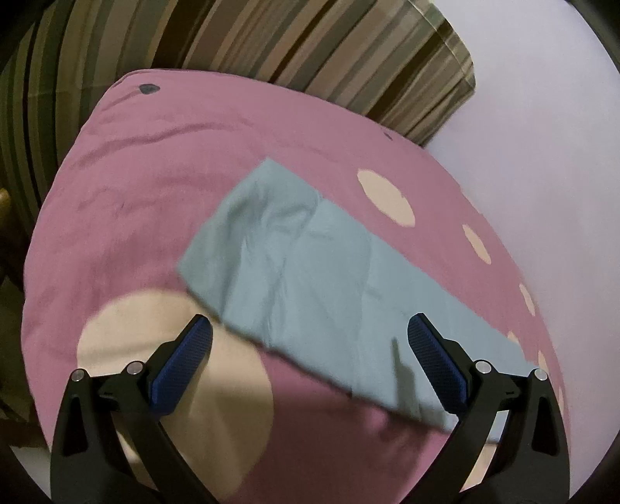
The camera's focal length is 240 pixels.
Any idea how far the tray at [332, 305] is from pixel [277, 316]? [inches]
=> Can't see any tray.
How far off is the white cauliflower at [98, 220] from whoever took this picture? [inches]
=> Not in frame.
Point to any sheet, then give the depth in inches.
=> [155, 175], 5.2 in
